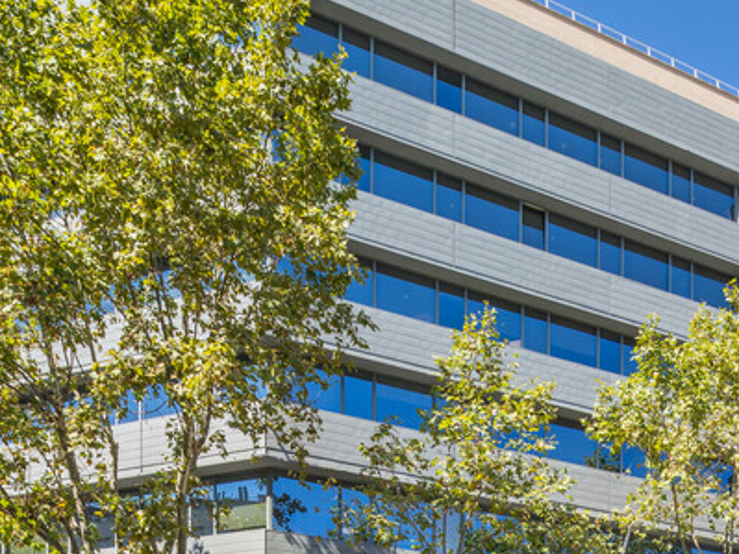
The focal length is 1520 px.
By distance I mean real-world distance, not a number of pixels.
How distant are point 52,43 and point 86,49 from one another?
74cm

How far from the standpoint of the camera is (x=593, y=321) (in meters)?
43.4

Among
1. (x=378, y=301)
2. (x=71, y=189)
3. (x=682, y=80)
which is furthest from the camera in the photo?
(x=682, y=80)

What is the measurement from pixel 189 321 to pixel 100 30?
247 inches

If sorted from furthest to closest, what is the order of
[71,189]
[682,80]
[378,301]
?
[682,80] > [378,301] > [71,189]

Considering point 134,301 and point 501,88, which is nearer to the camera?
point 134,301

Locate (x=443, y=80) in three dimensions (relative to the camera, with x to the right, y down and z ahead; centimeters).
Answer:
(196, -517, 4053)

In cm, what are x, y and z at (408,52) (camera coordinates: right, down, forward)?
(101, -577, 3971)

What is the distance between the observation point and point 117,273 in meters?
26.6

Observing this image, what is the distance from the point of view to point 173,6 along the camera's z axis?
1029 inches

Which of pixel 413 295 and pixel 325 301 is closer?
pixel 325 301

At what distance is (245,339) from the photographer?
27.3 meters

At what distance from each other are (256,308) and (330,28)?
11862 millimetres

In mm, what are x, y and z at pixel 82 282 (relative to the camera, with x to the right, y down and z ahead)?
(-4883, 101, 25941)

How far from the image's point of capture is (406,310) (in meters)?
38.1

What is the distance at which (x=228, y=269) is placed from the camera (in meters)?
27.3

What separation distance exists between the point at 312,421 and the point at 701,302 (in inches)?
805

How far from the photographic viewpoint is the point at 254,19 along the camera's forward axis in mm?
27880

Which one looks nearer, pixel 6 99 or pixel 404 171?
pixel 6 99

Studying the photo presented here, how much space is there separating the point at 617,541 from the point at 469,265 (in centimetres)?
942

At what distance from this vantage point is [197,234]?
2687cm

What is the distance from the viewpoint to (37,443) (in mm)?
26336

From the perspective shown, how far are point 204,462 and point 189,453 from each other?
22.5ft
